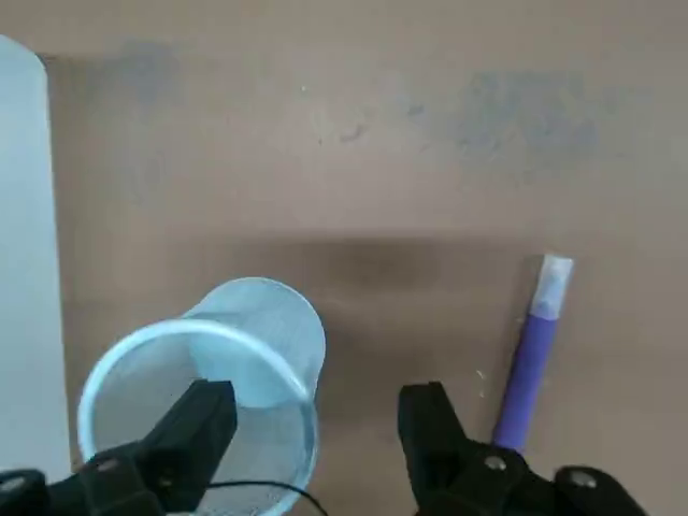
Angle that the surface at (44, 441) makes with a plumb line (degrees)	5 degrees
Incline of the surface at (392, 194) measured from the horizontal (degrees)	0 degrees
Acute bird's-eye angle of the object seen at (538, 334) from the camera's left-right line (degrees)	79 degrees
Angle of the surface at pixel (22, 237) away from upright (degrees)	24 degrees
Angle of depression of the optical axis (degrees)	81 degrees
